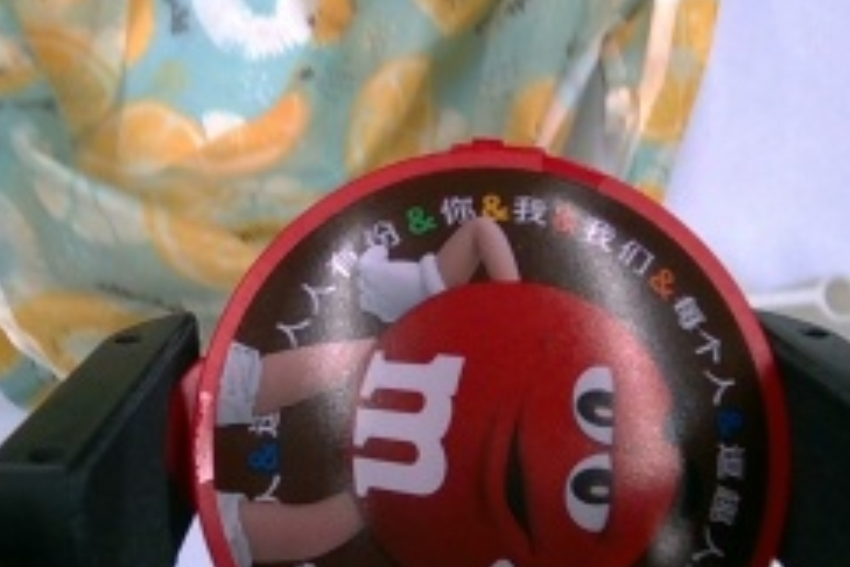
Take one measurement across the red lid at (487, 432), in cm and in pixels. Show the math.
True size ≈ 6.3 cm
Endpoints: (197, 432), (785, 432)
Size in pixels = 785 - 197 = 588 px
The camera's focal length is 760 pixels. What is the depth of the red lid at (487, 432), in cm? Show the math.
Distance from the camera = focal length * true size / size in pixels = 760 * 6.3 / 588 = 8.1 cm
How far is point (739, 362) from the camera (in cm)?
8.2
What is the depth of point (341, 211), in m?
0.082
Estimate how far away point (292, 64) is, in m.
0.245
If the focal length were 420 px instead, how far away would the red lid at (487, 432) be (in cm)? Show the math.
Distance from the camera = focal length * true size / size in pixels = 420 * 6.3 / 588 = 4.5 cm
